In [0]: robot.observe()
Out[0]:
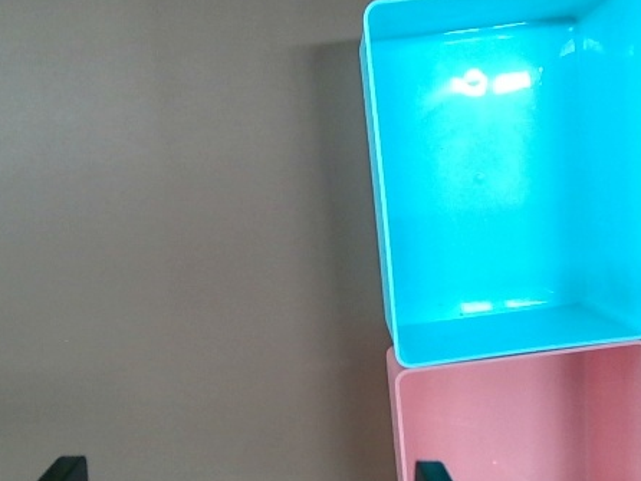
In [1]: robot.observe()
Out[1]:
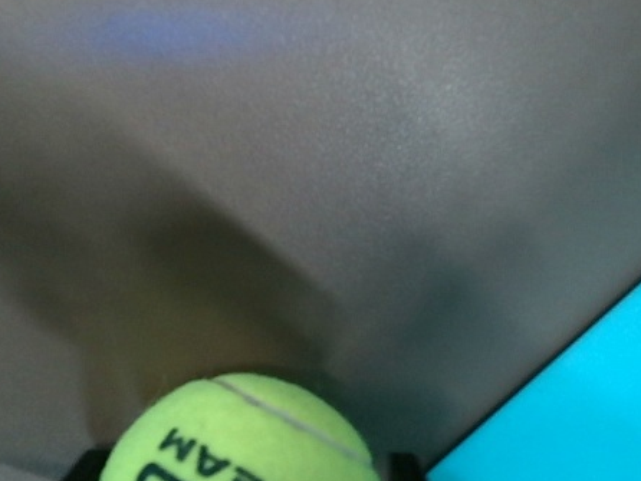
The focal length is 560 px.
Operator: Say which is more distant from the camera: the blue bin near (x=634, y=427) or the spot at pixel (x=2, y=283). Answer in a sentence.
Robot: It would be the blue bin near (x=634, y=427).
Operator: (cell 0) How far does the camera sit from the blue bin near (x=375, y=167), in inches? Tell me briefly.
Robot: 20.9 inches.
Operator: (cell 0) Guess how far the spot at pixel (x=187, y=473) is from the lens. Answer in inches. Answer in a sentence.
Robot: The camera is 24.0 inches from the spot at pixel (x=187, y=473).
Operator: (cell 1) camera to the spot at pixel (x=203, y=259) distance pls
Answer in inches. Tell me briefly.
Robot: Maybe 5.1 inches.
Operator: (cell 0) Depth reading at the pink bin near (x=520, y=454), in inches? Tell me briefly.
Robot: 25.0 inches, roughly.
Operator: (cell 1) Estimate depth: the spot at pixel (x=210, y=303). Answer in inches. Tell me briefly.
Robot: Around 5.3 inches.
